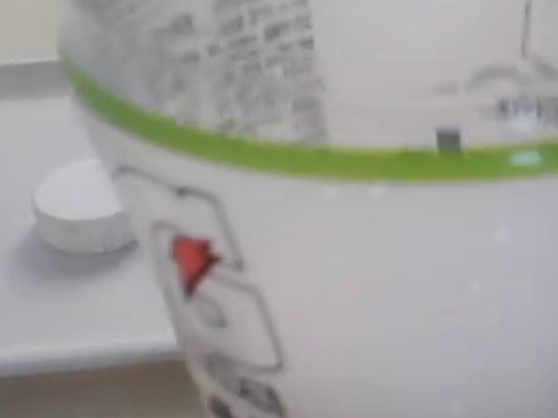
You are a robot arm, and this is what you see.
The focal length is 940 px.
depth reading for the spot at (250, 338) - 84 mm
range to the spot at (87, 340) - 266 mm
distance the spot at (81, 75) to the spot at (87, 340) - 139 mm
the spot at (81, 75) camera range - 371 mm
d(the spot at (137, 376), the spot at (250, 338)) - 179 mm
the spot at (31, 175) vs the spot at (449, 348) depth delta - 272 mm
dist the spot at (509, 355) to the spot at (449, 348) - 5 mm
